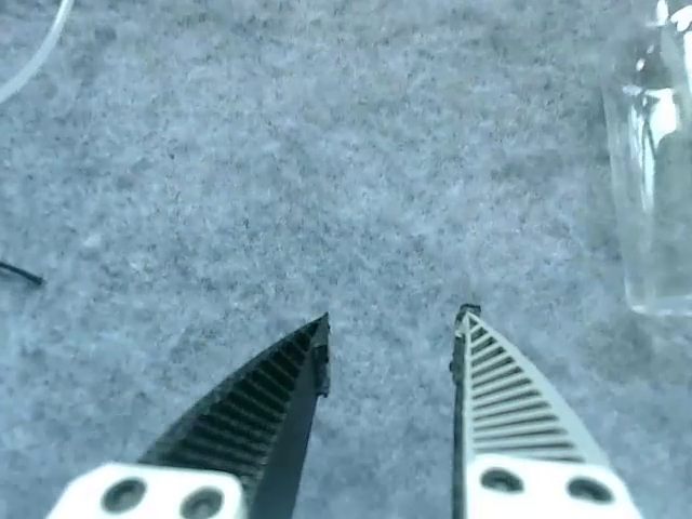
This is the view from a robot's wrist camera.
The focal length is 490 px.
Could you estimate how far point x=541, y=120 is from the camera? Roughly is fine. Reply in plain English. The range from the camera to point x=541, y=120 is 16 cm.
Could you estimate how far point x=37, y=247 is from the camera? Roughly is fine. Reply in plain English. The range from the camera to point x=37, y=247 is 15 cm.
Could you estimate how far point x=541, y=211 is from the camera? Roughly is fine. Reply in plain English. The range from the camera to point x=541, y=211 is 15 cm.
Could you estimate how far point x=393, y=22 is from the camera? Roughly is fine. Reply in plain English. The range from the camera to point x=393, y=22 is 17 cm.
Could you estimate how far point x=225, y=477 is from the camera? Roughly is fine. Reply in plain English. The range from the camera to point x=225, y=477 is 8 cm.
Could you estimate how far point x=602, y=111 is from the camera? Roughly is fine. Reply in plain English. The range from the camera to point x=602, y=111 is 16 cm.
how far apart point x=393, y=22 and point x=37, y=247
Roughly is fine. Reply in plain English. A string stretched from point x=393, y=22 to point x=37, y=247 would measure 14 cm.
